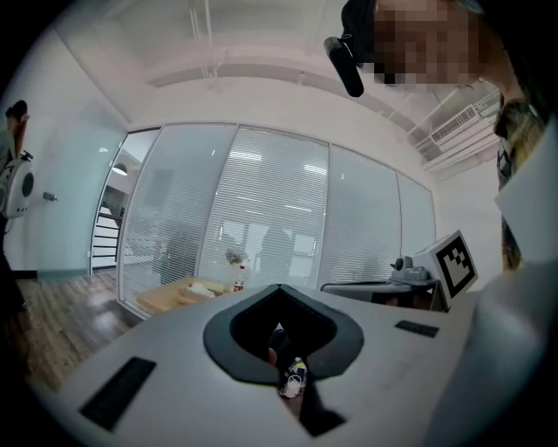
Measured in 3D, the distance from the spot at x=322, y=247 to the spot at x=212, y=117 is 197.7 cm.
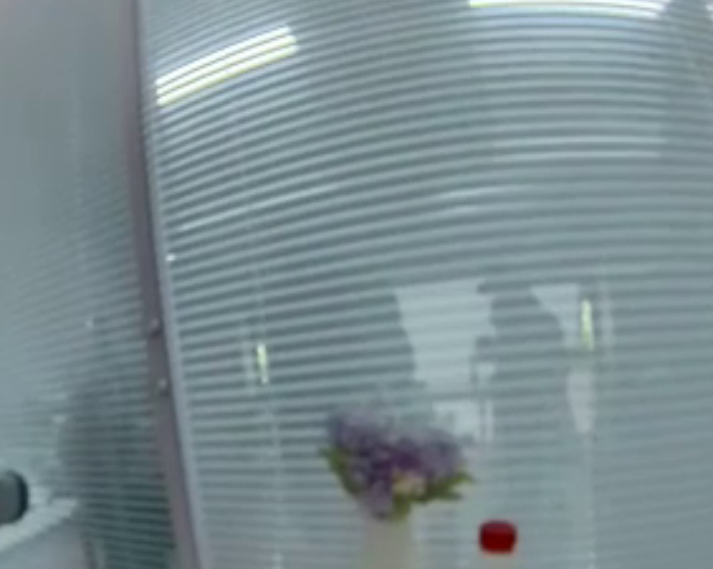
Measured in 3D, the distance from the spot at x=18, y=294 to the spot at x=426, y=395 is 80.0 cm.
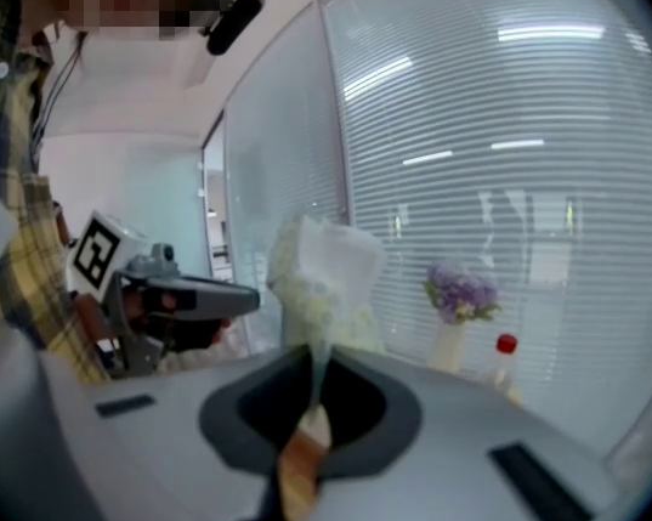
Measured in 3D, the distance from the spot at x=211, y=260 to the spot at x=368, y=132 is 218.4 cm.
